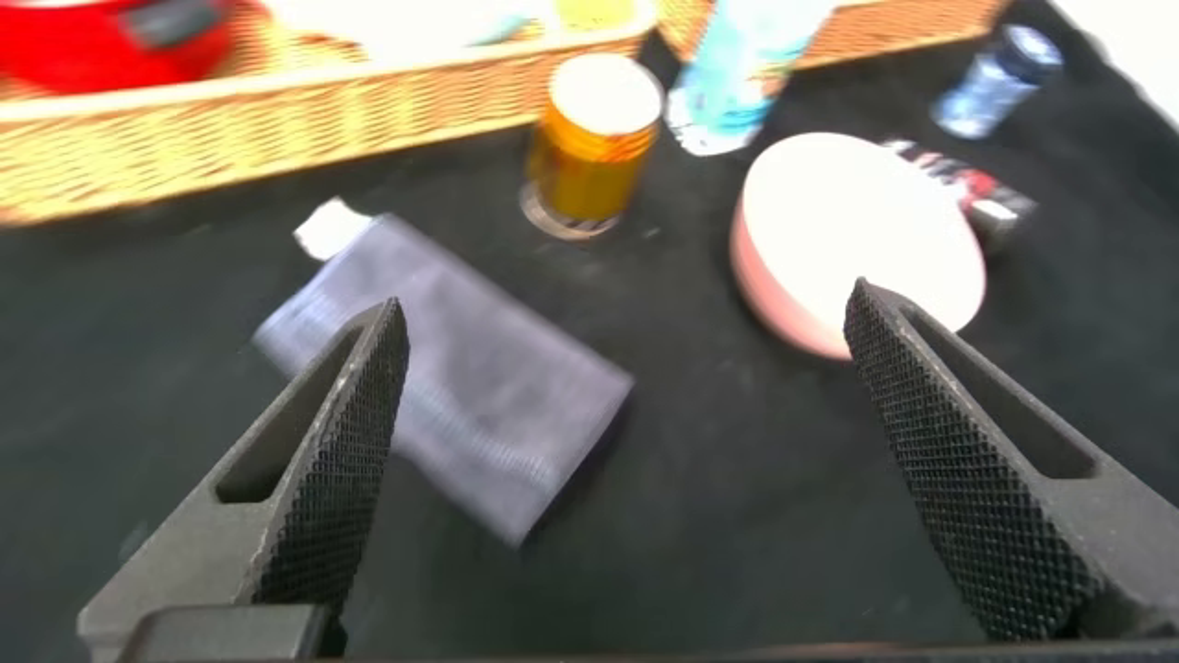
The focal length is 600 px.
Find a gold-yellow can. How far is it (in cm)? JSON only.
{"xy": [599, 118], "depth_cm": 31.3}
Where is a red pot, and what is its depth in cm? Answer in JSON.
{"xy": [80, 45], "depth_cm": 29.6}
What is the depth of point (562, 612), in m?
0.272
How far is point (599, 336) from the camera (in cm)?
35.2
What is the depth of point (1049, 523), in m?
0.069
